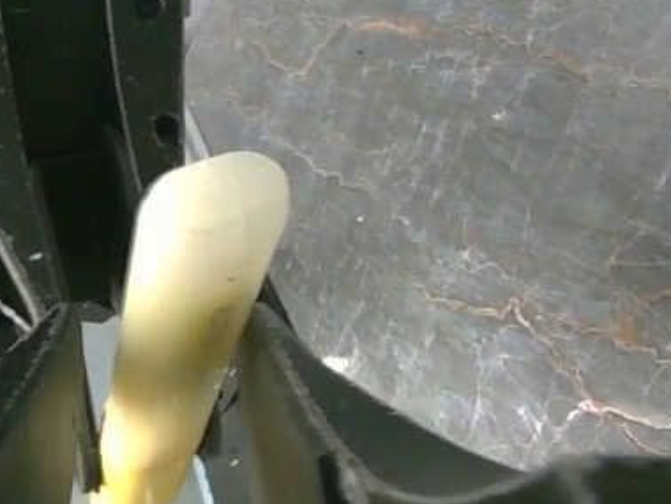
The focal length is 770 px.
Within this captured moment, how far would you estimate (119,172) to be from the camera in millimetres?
198

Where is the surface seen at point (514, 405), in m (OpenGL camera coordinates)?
(0.063, -0.056, -0.303)

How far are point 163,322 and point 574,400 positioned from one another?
200 mm

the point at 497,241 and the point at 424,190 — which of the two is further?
the point at 424,190

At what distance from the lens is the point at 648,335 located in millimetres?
267

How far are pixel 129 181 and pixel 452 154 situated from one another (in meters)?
0.195

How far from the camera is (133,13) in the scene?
0.189 m

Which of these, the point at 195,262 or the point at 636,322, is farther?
the point at 636,322

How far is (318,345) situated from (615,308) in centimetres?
17.1

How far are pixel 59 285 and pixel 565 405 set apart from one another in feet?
0.613

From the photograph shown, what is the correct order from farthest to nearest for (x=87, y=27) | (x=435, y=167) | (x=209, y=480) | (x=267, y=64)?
(x=267, y=64) > (x=209, y=480) > (x=435, y=167) > (x=87, y=27)

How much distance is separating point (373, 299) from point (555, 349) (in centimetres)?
10.6

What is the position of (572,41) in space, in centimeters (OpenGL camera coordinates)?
(8.8, 8.0, -31.4)

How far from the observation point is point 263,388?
112mm

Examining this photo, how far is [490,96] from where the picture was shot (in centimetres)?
34.4

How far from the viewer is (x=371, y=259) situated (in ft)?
1.277

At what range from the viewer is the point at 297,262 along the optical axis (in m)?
0.443

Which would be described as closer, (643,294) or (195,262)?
(195,262)

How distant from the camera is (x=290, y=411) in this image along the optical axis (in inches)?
3.68

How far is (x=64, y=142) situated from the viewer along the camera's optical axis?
19.8 cm

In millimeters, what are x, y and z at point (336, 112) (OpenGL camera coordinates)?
(-1, 79, -440)

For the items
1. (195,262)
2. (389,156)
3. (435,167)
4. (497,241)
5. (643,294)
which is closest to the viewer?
(195,262)

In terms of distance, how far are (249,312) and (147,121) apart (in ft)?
0.267
